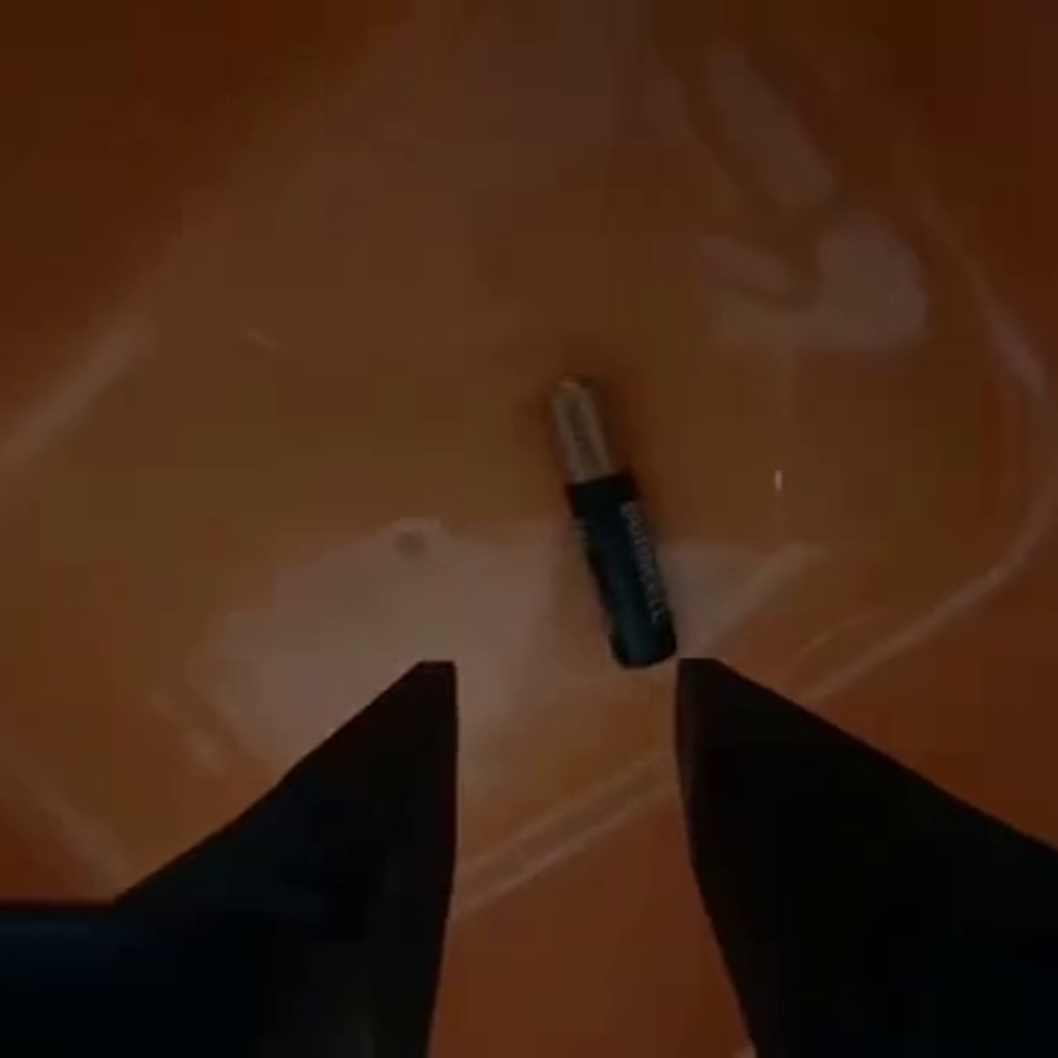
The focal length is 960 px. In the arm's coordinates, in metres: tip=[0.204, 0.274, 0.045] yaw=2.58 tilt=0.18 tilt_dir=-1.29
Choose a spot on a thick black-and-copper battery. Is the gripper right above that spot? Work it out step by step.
Thick black-and-copper battery: at (603, 495)
Where the gripper would land: (572, 599)
Offset right in the picture ≈ 0.004 m
Offset up in the picture ≈ 0.018 m
Picture right, in the arm's axes = (cos(yaw), sin(yaw)) = (cos(2.58), sin(2.58)) = (-0.846, 0.533)
Picture up, in the arm's axes = (-sin(yaw), cos(yaw)) = (-0.533, -0.846)
Move = offset right · picture right + offset up · picture up = 0.004 · (-0.846, 0.533) + 0.018 · (-0.533, -0.846) = (-0.013, -0.013) m
Goal = tip + move = (0.204, 0.274) + (-0.013, -0.013) = (0.191, 0.261) m
Distance to move = √((-0.013)² + (-0.013)²) = 0.018 m
Lined up (within 0.02 m)? 0.018 < 0.02, so yes
